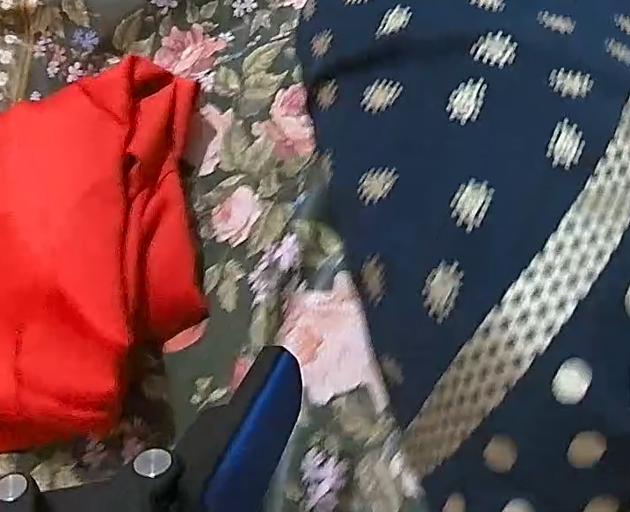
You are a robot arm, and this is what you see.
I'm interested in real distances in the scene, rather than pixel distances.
The spot at pixel x=181, y=337 and the spot at pixel x=112, y=99: distance?
approx. 12.4 cm
The spot at pixel x=351, y=123 and the spot at pixel x=137, y=117: which one is nearer to the camera?
the spot at pixel x=351, y=123
what is distance of the spot at pixel x=139, y=484 to the camera
approx. 7.8 cm
Of the spot at pixel x=181, y=337 and the spot at pixel x=478, y=116, which is a longer way from the camera?
the spot at pixel x=181, y=337
How far is the spot at pixel x=112, y=99 from me, looking through this camera?
approx. 26.2 cm
Check: the spot at pixel x=173, y=356 nearer than 30 cm to camera? Return a boolean.
true
